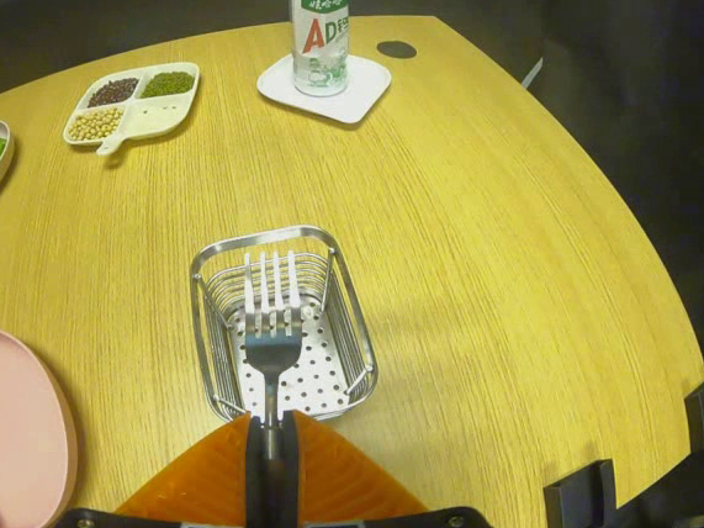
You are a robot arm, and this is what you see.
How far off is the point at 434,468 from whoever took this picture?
Maybe 8.8in.
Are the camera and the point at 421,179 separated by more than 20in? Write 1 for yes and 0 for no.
0
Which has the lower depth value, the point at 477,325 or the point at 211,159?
The nearer one is the point at 477,325.
